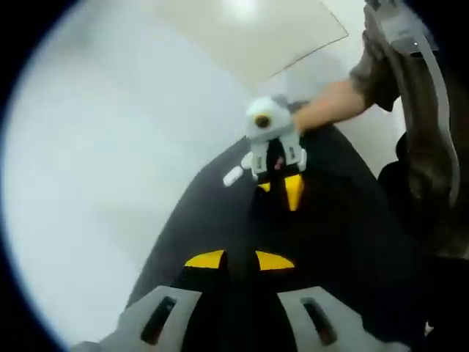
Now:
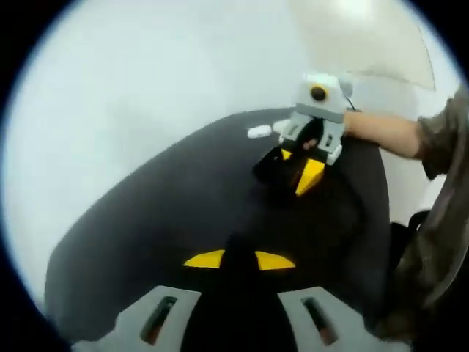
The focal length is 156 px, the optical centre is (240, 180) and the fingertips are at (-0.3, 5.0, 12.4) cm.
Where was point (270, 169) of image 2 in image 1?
[261, 206]
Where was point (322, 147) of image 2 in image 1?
[289, 161]
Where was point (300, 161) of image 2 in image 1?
[279, 182]
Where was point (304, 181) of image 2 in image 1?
[291, 197]
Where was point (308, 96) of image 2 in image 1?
[256, 128]
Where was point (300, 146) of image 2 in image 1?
[272, 170]
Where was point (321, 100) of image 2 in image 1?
[268, 125]
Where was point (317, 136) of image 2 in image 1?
[281, 153]
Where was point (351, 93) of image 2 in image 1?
[286, 101]
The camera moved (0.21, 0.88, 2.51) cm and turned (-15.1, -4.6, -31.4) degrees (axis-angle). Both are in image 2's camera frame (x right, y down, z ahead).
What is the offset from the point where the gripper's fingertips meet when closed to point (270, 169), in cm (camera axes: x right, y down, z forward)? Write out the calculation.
Same point in image 1: (261, 206)
Lens distortion: small
Corrected for the turn = (261, 206) rotated by (15.1, 4.6, 31.4) degrees = (267, 177)
Shift in y = 177 - 169 = 8 px, too small to triangulate
Depth ≈ 17.0 cm
Right of the camera = (x - centre x) × depth / focal length = (270 - 240) × 17.0 / 156 = 3.3 cm
Down from the camera = (y - centre y) × depth / focal length = (169 - 180) × 17.0 / 156 = -1.2 cm
From the fingertips = (right, down, depth) - fingertips = (3.3, -1.2, 17.0) - (-0.3, 5.0, 12.4) = (3.6, -6.2, 4.6) cm
Between the fingers? no
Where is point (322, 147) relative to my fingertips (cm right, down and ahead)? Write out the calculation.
Same point in image 1: (289, 161)
Lens distortion: too large to triangulate
Depth ≈ 18.6 cm
Right of the camera ≈ 11.0 cm
Down from the camera ≈ -4.6 cm
From the fingertips = (right, down, depth) - fingertips = (11.0, -4.6, 18.6) - (-0.3, 5.0, 12.4) = (11.3, -9.6, 6.2) cm
Between the fingers? no
